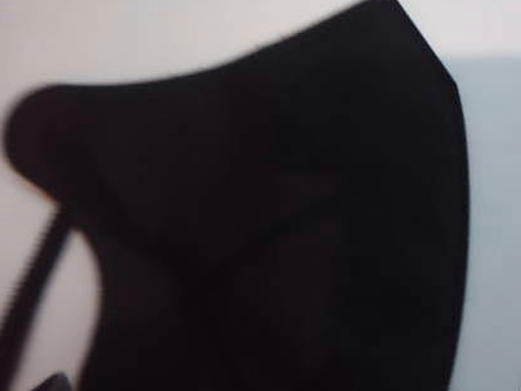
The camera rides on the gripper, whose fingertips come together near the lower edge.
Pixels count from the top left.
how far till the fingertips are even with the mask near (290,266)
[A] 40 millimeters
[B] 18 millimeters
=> A
